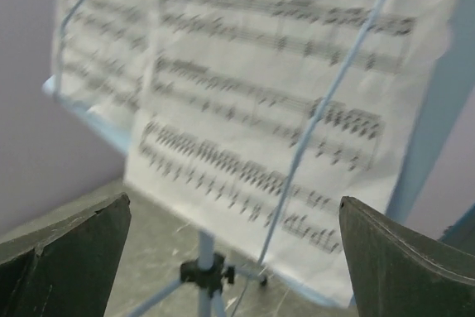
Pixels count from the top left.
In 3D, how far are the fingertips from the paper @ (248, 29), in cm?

12.3

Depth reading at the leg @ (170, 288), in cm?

46.6

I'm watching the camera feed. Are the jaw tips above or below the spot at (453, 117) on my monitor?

below

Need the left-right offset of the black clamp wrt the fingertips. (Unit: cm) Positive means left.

+4.3

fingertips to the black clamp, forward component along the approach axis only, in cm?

8.9

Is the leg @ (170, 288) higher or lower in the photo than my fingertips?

lower

